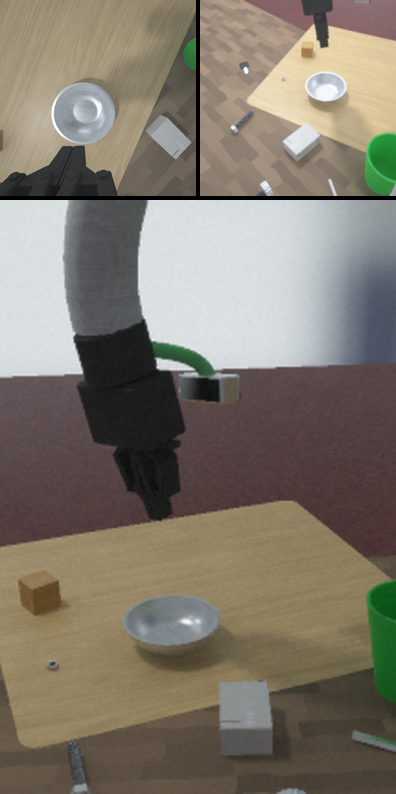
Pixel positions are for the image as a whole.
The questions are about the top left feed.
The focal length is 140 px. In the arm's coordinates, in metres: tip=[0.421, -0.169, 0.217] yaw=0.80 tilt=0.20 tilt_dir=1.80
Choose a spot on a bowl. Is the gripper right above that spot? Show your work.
Bowl: pixel (83, 113)
Spot straight below the gripper: (85, 115)
Offset right in the image ≈ -0.002 m
Offset up in the image ≈ 0.004 m
Image right, in the arm's axes = (cos(yaw), sin(yaw)) = (cos(0.80), sin(0.80)) = (0.697, 0.717)
Image up, in the arm's axes = (-sin(yaw), cos(yaw)) = (-0.717, 0.697)
Move = offset right × image right + offset up × image up = -0.002 × (0.697, 0.717) + 0.004 × (-0.717, 0.697) = (-0.004, 0.001) m
Goal = tip + move = (0.421, -0.169) + (-0.004, 0.001) = (0.417, -0.168) m
Length of the move = √((-0.004)² + 0.001²) = 0.004 m
Lined up (within 0.02 m)? 0.004 < 0.02, so yes
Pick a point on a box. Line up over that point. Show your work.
Box: pixel (168, 136)
Spot straight below the gripper: (85, 115)
Offset right in the image ≈ 0.135 m
Offset up in the image ≈ -0.037 m
Image right, in the arm's axes = (cos(yaw), sin(yaw)) = (cos(0.80), sin(0.80)) = (0.697, 0.717)
Image up, in the arm's axes = (-sin(yaw), cos(yaw)) = (-0.717, 0.697)
Move = offset right × image right + offset up × image up = 0.135 × (0.697, 0.717) + (-0.037) × (-0.717, 0.697) = (0.121, 0.071) m
Goal = tip + move = (0.421, -0.169) + (0.121, 0.071) = (0.542, -0.098) m
Length of the move = √(0.121² + 0.071²) = 0.140 m
Lined up to begin with (within 0.02 m)? 0.140 ≥ 0.02, so no
